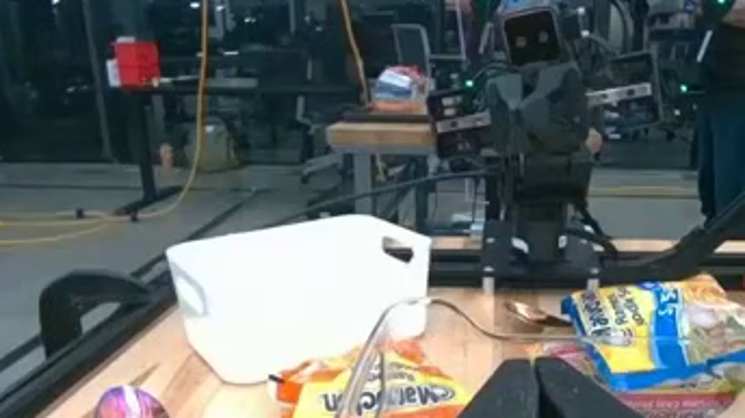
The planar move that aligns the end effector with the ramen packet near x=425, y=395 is 1.8in to the left and 7.0in down.
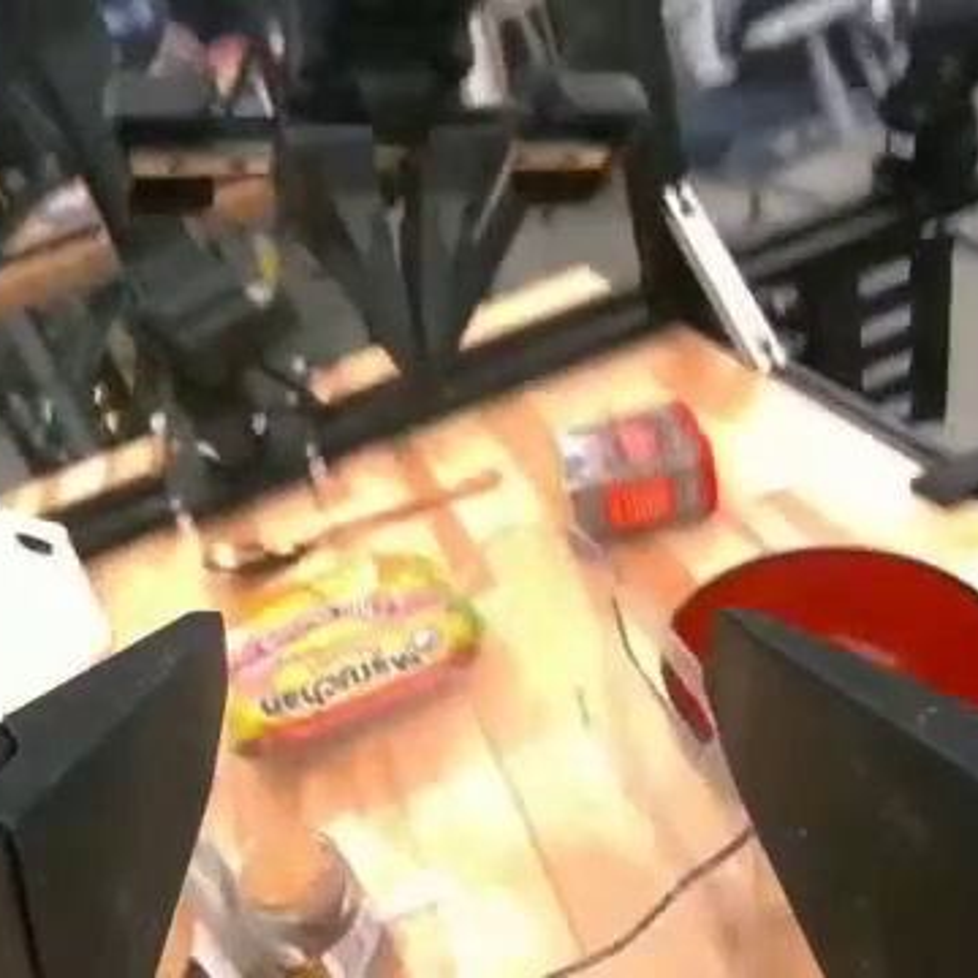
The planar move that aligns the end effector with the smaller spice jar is 1.8in to the left and 6.9in down.
